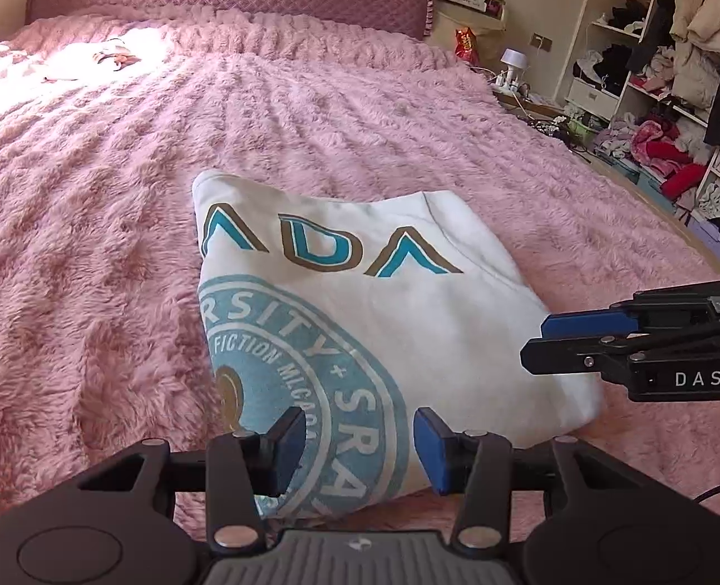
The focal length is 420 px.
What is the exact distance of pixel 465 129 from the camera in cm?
82.2

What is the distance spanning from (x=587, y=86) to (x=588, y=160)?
156.2cm

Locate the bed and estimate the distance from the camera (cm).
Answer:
(78, 223), 31.8 cm

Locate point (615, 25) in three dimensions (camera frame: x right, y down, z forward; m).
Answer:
(1.690, -1.821, 1.951)

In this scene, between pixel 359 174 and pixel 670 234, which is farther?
pixel 670 234

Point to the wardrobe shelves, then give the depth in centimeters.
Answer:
(667,105), 164.5 centimeters

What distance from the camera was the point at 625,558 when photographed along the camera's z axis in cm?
4.4

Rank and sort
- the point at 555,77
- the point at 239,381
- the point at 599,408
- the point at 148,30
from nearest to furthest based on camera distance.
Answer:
1. the point at 239,381
2. the point at 599,408
3. the point at 148,30
4. the point at 555,77

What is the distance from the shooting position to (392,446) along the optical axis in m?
0.19

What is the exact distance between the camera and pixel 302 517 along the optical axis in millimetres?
167

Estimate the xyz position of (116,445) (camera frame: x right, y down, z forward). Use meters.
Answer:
(-0.128, 0.079, 0.181)

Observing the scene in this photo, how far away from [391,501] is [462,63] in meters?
1.75

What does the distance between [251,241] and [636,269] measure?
0.48m

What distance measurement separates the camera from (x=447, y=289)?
0.29m

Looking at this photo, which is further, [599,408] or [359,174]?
[359,174]

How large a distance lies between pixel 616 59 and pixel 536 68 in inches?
22.56

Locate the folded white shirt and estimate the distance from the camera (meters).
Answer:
(385, 291), 0.284 meters

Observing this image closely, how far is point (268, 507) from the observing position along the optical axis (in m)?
0.16

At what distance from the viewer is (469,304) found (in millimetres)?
276

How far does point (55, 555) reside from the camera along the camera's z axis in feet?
0.14
